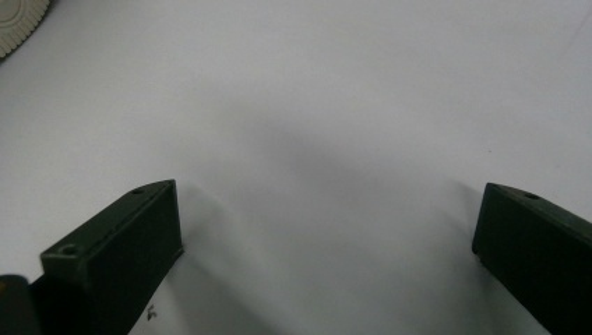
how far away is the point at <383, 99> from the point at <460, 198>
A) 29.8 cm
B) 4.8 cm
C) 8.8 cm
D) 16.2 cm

B

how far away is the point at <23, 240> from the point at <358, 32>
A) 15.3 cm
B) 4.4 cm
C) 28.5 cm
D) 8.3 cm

A

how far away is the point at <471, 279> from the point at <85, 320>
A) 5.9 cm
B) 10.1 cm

B

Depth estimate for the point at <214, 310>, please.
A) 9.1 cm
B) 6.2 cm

A

